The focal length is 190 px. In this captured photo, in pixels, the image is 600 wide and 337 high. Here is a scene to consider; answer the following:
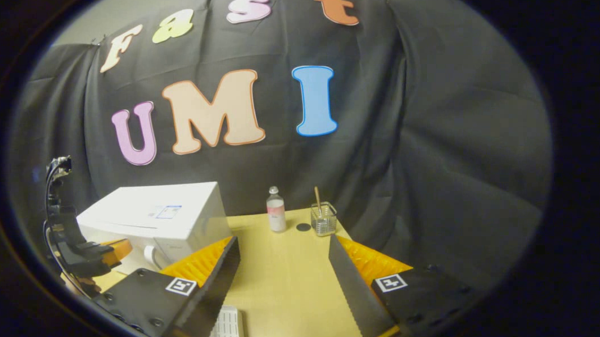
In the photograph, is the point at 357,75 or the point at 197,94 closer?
the point at 197,94

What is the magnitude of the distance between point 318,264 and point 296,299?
14.9cm

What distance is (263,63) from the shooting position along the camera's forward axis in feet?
1.763

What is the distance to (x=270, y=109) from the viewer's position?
60.3 centimetres

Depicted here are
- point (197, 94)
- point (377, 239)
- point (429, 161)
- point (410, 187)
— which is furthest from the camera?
point (377, 239)

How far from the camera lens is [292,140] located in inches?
26.09

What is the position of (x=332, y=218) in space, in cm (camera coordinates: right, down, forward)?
(11.1, 19.1, 59.4)

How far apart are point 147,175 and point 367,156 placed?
97.1cm

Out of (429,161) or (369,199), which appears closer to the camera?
(429,161)

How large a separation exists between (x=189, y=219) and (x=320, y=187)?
21.18 inches

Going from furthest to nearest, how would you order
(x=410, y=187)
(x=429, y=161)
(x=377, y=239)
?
(x=377, y=239)
(x=410, y=187)
(x=429, y=161)

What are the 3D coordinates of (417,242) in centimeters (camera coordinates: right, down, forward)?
(60.9, 42.2, 71.2)

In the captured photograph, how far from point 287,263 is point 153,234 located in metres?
0.378

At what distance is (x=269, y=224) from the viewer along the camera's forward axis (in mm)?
678

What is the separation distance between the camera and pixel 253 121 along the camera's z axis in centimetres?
60.5

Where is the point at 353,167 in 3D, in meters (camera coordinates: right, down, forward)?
(0.230, -0.002, 0.760)

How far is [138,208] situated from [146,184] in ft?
1.272

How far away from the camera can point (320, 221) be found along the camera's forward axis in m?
0.586

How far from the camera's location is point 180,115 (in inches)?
21.10

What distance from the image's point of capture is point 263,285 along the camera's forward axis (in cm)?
38.1

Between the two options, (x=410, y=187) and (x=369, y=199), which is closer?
(x=410, y=187)

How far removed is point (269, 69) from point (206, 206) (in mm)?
539

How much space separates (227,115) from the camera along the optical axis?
57.7 cm
